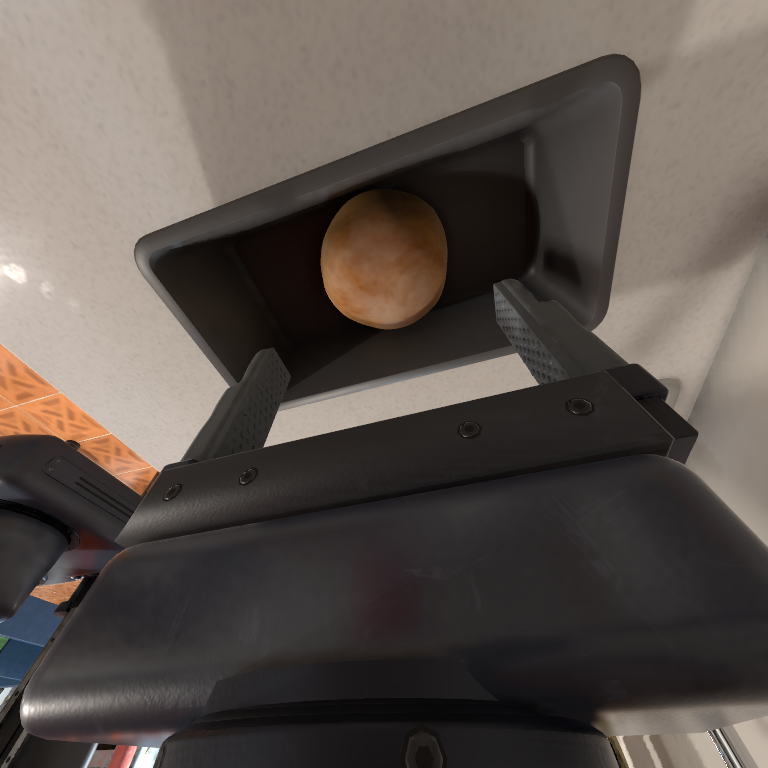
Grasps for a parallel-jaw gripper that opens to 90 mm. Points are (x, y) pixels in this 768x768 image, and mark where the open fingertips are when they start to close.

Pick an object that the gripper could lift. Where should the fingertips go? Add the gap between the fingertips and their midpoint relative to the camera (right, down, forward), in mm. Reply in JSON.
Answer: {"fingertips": [[317, 261], [452, 260]], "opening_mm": 90, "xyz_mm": [0, -82, 204]}

